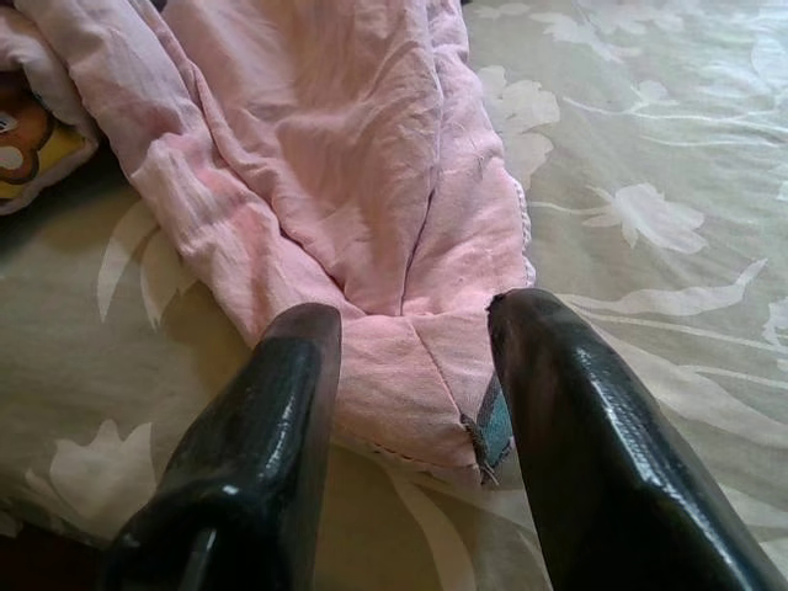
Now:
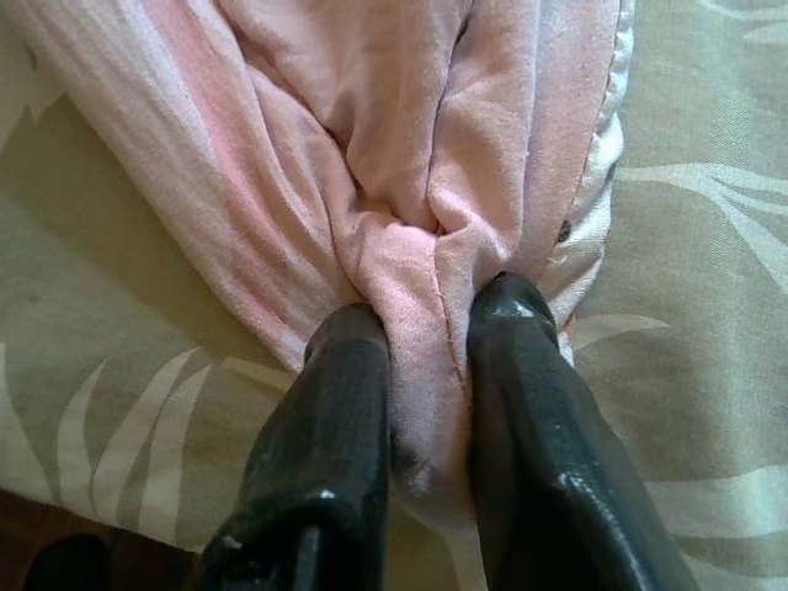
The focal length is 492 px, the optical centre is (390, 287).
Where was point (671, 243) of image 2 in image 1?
hidden
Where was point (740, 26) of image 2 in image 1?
[579, 218]
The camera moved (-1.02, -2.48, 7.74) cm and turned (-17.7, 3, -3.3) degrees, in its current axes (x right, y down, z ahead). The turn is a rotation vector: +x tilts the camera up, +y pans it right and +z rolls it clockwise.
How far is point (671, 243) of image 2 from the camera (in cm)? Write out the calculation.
In image 1: hidden, so can't triangulate
Estimated depth: about 10.1 cm
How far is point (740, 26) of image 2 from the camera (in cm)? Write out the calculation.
In image 1: (579, 218)
Lens distortion: small
With the camera's turn undone = (579, 218) rotated by (17.7, -3, 3.3) degrees = (574, 65)
Disparity in x = 574 - 740 = -166 px
Pixels from centre = 574 - 390 = 184 px
Depth = (focal length * move right - pixels from centre * move ahead) / disparity = (492 * (-1.02) - 184 * 7.74) / (-166) = (-501.84 - 1424.16) / (-166) = -1926 / (-166) = 11.6 cm
